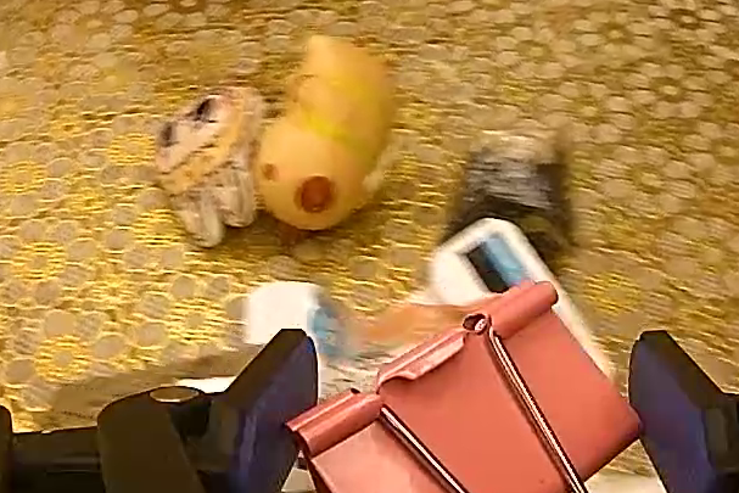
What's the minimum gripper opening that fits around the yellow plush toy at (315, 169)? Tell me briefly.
The yellow plush toy at (315, 169): about 4.1 centimeters.
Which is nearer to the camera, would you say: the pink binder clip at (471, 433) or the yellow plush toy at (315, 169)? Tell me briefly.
It looks like the pink binder clip is nearer.
